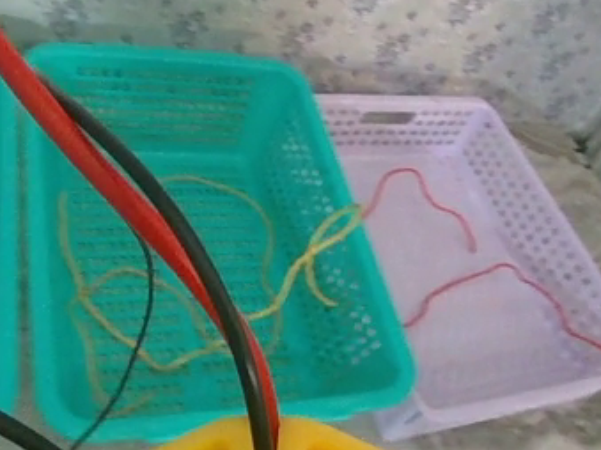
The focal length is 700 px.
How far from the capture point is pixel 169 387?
1.773 ft

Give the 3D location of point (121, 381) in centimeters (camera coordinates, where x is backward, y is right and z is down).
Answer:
(-52.9, -13.8, 12.0)

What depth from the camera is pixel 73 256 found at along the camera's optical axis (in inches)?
22.66

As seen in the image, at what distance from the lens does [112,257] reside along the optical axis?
593 mm

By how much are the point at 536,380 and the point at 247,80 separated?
1.296ft

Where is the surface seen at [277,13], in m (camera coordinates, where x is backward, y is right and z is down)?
(-0.681, -0.023, -0.210)

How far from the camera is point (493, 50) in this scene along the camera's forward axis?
81.1 cm

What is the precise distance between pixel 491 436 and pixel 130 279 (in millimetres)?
343

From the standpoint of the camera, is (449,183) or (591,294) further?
(449,183)

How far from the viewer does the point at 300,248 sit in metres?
0.64

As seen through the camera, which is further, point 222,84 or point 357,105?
point 357,105

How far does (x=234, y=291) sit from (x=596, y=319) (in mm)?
342

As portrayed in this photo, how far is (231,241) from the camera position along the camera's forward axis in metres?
0.65

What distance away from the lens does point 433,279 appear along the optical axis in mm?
708

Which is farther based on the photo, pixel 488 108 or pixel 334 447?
pixel 488 108

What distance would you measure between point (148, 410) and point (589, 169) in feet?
2.21

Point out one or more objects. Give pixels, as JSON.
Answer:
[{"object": "black cable", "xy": [183, 227]}]

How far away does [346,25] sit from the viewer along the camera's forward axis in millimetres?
719
